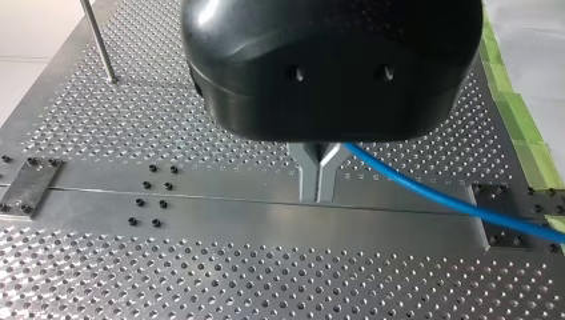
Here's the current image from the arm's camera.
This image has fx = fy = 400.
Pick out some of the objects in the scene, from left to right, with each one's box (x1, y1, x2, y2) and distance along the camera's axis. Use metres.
- metal rod: [80, 0, 117, 83]; 0.693 m
- green tape: [480, 11, 565, 189]; 0.605 m

